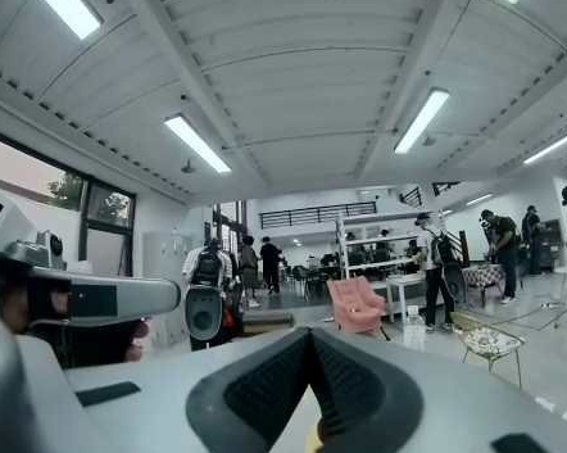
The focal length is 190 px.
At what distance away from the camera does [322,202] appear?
19.194ft

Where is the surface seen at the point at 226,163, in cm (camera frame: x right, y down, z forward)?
(-79.8, -86.7, 261.5)

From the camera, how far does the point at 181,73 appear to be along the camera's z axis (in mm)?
1348

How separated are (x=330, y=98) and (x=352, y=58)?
537mm

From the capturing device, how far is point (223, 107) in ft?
6.489

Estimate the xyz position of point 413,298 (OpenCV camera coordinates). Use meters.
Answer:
(2.480, 1.390, 3.083)

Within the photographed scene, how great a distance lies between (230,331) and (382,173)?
13.060 feet

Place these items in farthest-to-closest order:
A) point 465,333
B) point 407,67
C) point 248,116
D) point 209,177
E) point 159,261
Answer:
point 209,177 → point 159,261 → point 248,116 → point 407,67 → point 465,333

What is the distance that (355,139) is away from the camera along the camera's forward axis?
2.661 metres

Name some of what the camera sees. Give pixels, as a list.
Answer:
- clear bottle [413, 329]

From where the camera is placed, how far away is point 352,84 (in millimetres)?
1685

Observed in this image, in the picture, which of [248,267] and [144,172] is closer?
[144,172]

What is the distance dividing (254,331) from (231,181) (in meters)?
2.924

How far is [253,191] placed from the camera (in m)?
4.156

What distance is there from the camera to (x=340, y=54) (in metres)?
1.358

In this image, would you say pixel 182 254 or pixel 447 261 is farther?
pixel 182 254

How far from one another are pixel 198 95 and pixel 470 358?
11.936ft

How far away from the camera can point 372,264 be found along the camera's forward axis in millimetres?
2902
